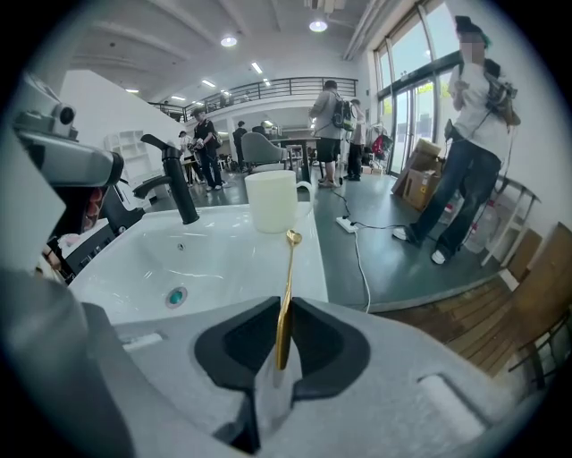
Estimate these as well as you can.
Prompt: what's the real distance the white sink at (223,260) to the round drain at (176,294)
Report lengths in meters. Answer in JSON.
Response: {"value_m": 0.163}

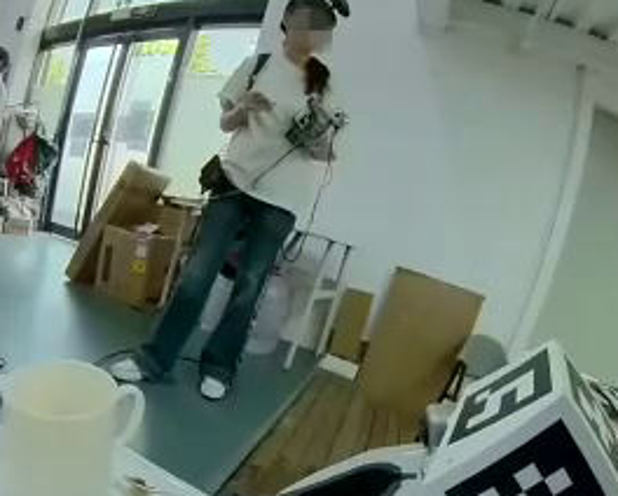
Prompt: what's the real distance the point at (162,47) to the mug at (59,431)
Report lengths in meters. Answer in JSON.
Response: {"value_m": 4.046}

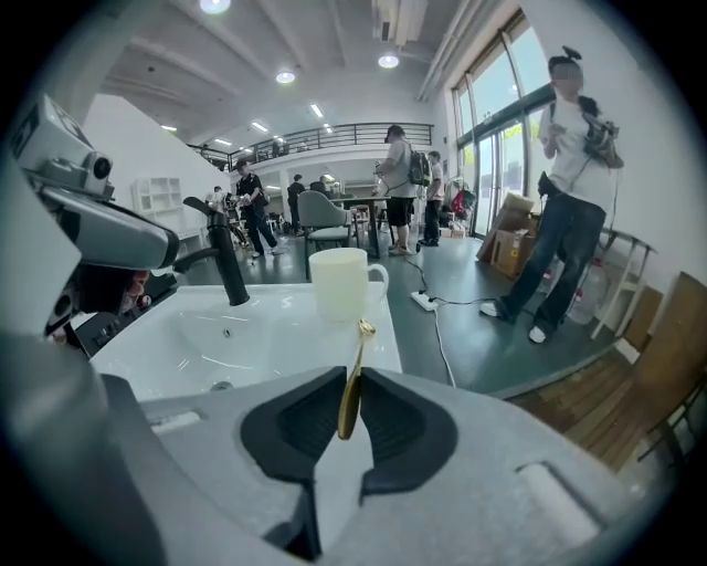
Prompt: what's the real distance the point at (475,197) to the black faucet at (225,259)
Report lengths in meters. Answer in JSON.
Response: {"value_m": 4.467}

